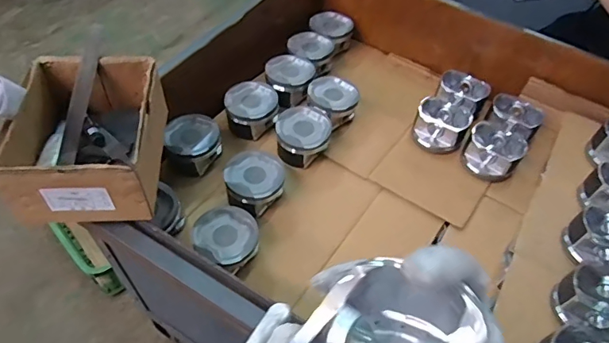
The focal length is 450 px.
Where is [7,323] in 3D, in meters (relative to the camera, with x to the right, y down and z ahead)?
(-0.710, 0.365, 1.048)

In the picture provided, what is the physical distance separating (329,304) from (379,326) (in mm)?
44

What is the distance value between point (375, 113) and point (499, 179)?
0.820ft

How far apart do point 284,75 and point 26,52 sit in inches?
51.55

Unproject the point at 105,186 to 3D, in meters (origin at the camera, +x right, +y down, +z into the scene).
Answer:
(-0.212, 0.018, 0.483)

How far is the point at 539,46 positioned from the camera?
85.1 centimetres

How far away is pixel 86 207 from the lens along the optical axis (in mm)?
502

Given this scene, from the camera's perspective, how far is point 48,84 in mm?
580

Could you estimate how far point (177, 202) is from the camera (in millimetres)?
675

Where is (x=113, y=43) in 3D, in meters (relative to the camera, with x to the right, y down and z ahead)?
(-0.638, -0.422, 1.561)

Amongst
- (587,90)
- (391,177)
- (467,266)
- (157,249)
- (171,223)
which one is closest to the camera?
(467,266)

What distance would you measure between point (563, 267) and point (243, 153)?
0.50m

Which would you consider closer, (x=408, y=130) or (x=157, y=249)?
(x=157, y=249)

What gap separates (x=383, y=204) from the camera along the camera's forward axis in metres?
0.76

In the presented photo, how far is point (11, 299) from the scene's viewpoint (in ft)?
3.51

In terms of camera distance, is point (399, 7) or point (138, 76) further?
point (399, 7)

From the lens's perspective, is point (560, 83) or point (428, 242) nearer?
point (428, 242)

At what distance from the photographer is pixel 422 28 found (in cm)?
94.3

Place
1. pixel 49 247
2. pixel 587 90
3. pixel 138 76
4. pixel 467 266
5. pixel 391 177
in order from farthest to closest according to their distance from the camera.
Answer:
1. pixel 49 247
2. pixel 587 90
3. pixel 391 177
4. pixel 138 76
5. pixel 467 266

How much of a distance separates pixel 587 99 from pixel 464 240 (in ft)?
1.26

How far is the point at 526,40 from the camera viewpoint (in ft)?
2.81

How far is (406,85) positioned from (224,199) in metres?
0.46

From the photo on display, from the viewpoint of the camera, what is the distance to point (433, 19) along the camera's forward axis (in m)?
0.92
